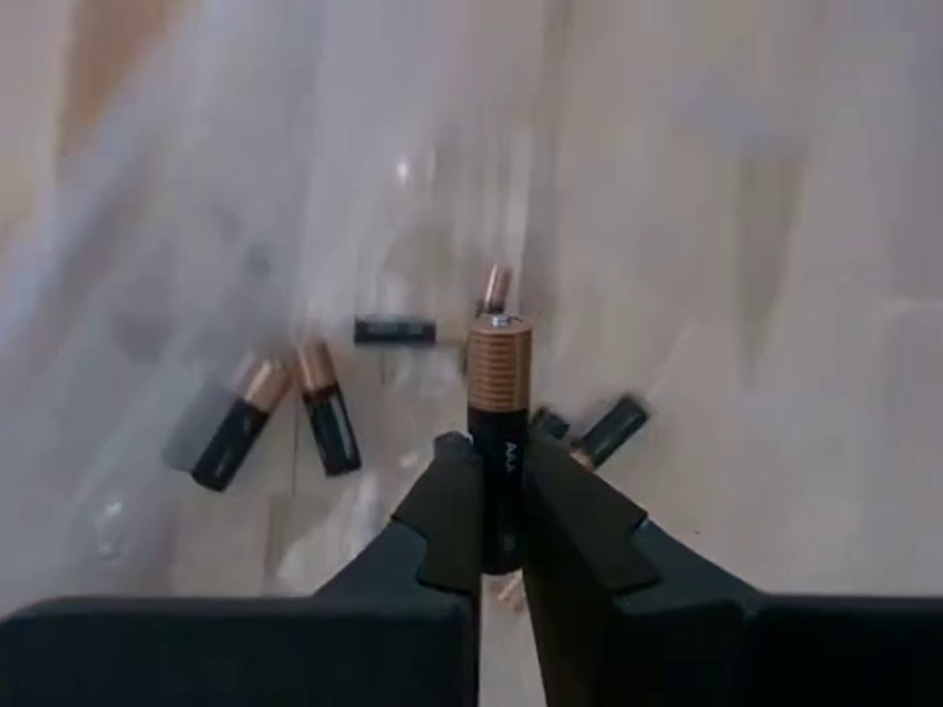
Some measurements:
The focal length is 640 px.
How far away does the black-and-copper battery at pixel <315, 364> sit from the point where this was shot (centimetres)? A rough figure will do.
about 24 centimetres

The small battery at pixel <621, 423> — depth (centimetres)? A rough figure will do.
about 26 centimetres

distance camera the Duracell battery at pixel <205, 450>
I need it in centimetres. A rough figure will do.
about 23 centimetres

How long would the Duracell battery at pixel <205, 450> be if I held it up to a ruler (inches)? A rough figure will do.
about 2 inches

